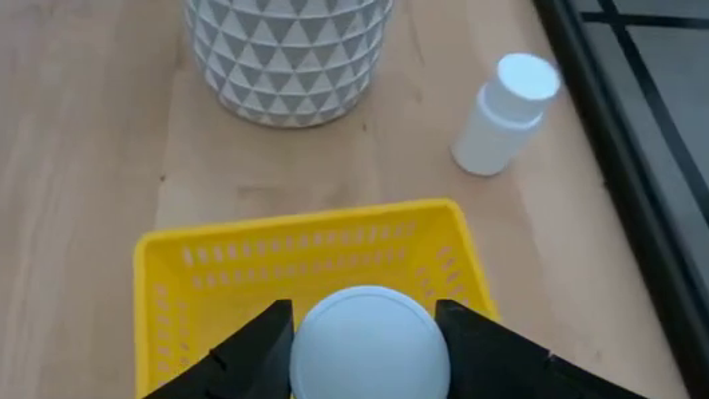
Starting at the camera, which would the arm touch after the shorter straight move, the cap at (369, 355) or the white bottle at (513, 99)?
The cap
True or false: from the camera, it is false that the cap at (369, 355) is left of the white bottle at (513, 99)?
False
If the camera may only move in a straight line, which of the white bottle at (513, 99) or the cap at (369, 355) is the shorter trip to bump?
The cap
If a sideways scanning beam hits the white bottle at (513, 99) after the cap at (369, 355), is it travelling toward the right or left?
Right
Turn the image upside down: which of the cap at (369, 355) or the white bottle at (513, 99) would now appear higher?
The cap
